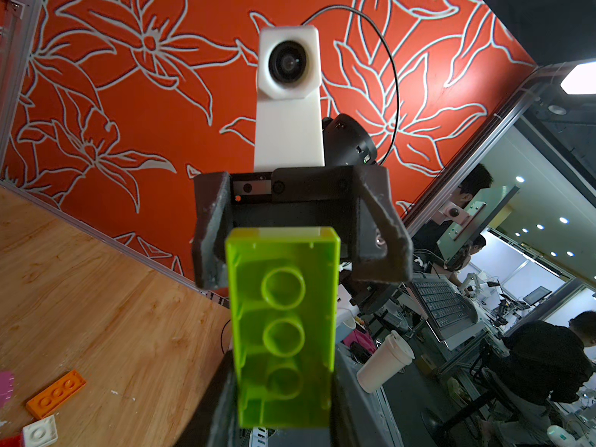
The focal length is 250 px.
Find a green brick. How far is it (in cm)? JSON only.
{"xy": [275, 393], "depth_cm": 8.4}
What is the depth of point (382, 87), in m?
0.611
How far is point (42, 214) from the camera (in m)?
0.618
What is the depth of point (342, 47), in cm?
58.0
